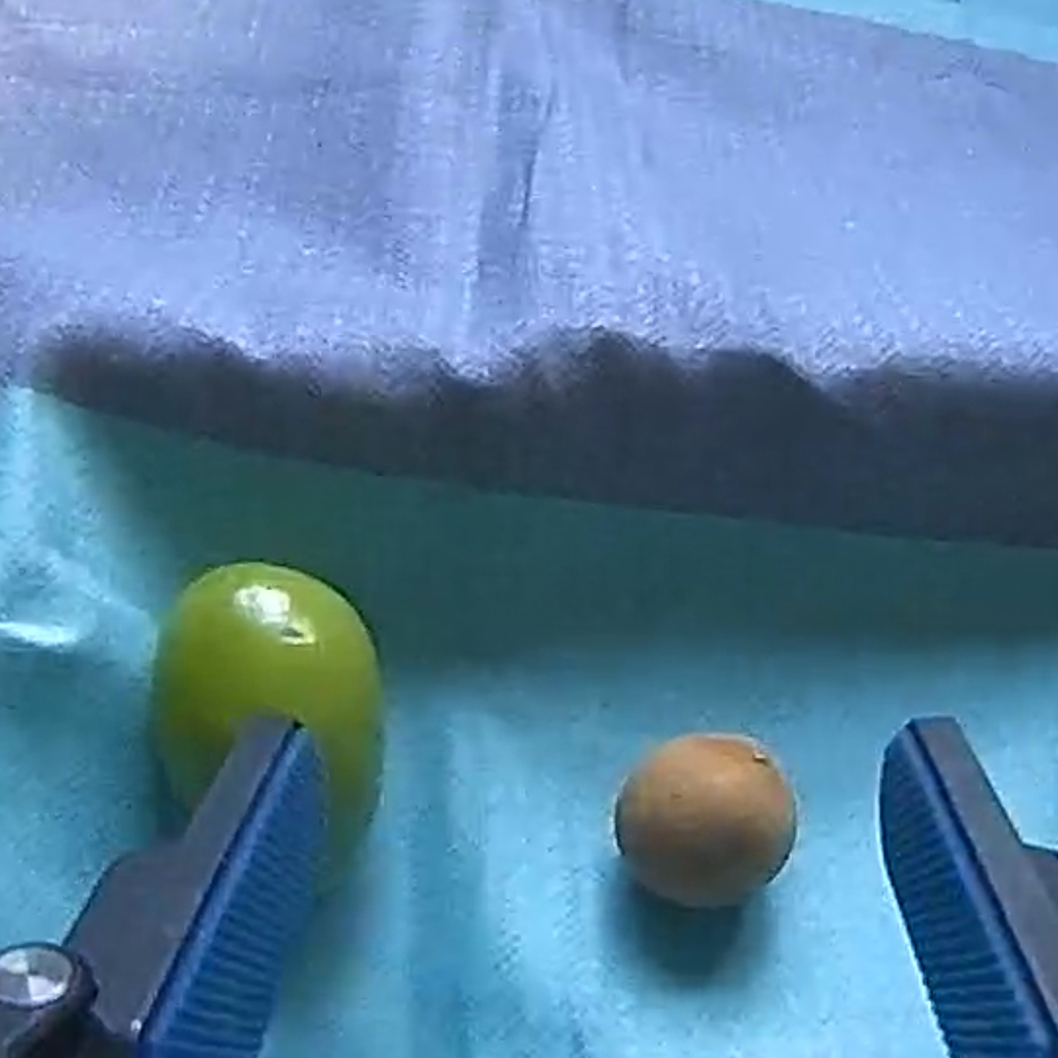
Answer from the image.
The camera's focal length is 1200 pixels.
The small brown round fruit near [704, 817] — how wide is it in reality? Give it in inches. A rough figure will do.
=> 1 inch
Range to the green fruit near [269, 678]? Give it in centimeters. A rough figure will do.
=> 15 centimeters
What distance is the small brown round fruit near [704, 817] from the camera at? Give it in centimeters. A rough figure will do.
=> 16 centimeters
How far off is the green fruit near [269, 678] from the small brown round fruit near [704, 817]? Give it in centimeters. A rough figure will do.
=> 6 centimeters
